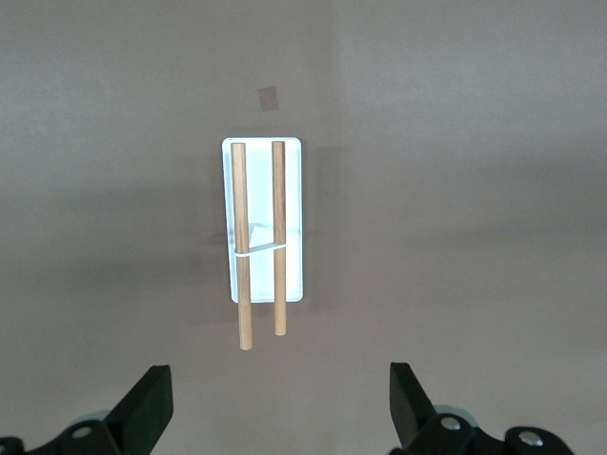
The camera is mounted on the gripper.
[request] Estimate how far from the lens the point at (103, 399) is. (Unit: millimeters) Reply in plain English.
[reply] It's roughly 585 mm from the lens.
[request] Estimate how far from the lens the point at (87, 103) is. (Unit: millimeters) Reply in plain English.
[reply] It's roughly 475 mm from the lens.
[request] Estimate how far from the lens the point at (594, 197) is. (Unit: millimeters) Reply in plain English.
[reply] It's roughly 554 mm from the lens.
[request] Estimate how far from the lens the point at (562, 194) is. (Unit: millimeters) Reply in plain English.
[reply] It's roughly 550 mm from the lens.
